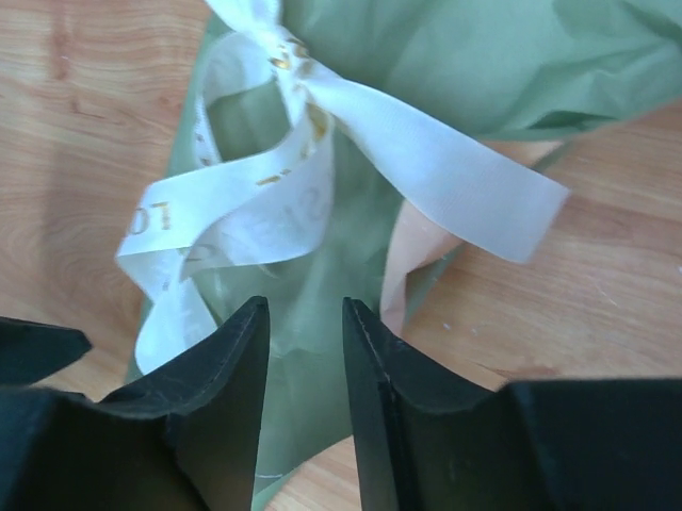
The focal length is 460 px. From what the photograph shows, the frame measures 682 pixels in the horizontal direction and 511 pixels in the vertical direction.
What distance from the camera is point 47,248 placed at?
25.5cm

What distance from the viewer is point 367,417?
9.5 cm

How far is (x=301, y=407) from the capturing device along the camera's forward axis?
18.0 centimetres

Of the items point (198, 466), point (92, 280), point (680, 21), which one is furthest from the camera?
point (92, 280)

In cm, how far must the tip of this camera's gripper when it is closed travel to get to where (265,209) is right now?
3.6

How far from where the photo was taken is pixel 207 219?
15.7 centimetres

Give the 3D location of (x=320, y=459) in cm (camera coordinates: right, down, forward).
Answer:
(-1.0, 9.5, 21.3)

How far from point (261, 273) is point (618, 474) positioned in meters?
0.156

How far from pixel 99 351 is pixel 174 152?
0.126m

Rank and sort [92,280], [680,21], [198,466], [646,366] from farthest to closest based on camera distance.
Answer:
1. [92,280]
2. [646,366]
3. [680,21]
4. [198,466]

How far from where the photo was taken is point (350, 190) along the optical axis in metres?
0.165

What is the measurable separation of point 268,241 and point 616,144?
5.01 inches

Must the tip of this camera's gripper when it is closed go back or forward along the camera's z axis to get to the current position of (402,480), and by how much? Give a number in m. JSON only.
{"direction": "back", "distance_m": 0.086}

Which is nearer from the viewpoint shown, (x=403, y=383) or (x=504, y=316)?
(x=403, y=383)

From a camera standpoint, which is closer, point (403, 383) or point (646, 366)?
point (403, 383)

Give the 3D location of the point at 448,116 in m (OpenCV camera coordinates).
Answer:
(0.040, -0.052, 0.174)

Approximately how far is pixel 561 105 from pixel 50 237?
263mm

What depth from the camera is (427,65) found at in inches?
6.83

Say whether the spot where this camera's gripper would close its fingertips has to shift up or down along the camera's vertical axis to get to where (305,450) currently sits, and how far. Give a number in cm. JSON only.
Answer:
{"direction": "down", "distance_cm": 6.4}

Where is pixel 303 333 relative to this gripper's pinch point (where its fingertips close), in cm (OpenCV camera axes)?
(0.1, 1.3, 2.8)

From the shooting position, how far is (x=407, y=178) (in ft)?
0.429

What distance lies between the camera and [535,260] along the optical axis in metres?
0.177

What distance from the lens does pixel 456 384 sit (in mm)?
80

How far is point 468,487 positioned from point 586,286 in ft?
0.490

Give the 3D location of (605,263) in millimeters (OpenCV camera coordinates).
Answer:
(95, 3, 170)

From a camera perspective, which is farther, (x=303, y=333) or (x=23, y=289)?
(x=23, y=289)

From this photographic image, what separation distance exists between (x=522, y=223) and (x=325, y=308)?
7.6 cm
